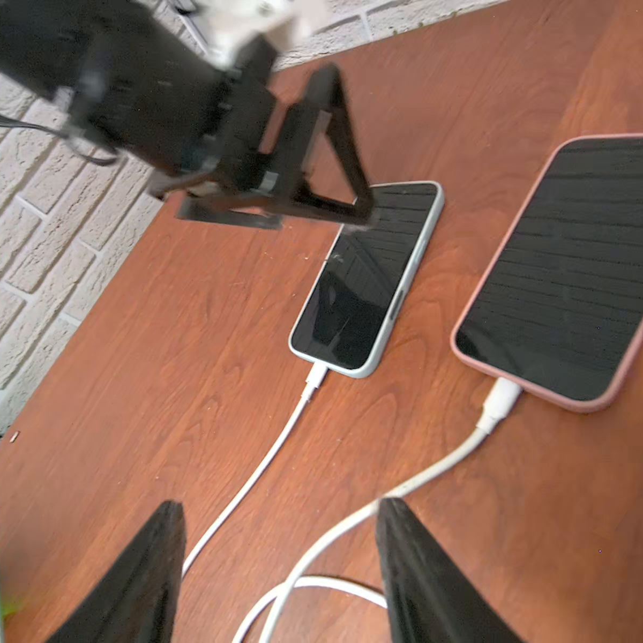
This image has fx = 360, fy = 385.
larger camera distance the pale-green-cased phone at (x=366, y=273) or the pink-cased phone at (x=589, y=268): pale-green-cased phone
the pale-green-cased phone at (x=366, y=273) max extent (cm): 15.7
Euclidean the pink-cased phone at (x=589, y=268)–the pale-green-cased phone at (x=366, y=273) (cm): 13.1
